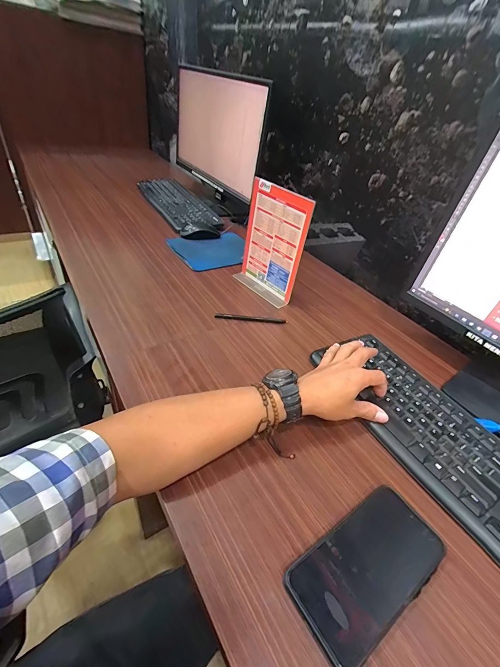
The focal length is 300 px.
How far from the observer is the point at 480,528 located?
33.0 centimetres

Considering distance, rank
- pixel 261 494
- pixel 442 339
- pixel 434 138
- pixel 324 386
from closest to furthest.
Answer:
pixel 261 494
pixel 324 386
pixel 434 138
pixel 442 339

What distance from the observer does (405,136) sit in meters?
0.620

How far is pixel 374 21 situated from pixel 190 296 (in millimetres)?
664

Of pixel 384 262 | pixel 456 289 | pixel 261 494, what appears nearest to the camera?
pixel 261 494

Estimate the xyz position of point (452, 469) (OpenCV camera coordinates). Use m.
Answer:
(0.250, 0.167, 0.375)

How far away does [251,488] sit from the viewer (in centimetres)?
34.3

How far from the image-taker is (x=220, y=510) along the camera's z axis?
323 millimetres

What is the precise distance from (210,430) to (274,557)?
0.135 metres

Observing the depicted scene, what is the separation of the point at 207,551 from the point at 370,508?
17.7 centimetres

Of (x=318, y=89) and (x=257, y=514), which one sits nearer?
(x=257, y=514)

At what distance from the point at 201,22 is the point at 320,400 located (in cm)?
142.3

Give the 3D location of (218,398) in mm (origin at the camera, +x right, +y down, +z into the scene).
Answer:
(-36, 74, 350)

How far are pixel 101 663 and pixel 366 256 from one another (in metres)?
0.883

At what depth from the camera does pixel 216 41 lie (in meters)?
1.046

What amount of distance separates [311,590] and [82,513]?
21.0cm

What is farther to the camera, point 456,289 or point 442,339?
point 442,339

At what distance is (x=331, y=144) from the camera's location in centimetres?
76.7

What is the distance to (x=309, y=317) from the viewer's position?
0.623m

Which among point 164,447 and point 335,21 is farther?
point 335,21

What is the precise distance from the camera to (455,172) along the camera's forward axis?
558 mm

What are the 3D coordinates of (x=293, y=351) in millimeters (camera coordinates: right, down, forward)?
(77, 31, 535)

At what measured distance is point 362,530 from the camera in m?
0.316
